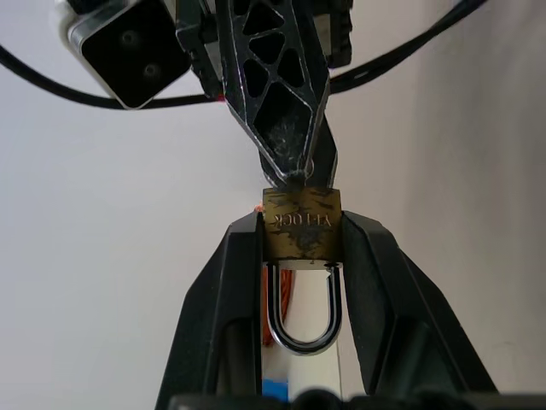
(1) How broad is the brass padlock at 300,224? Answer in mm.
Solution: 21 millimetres
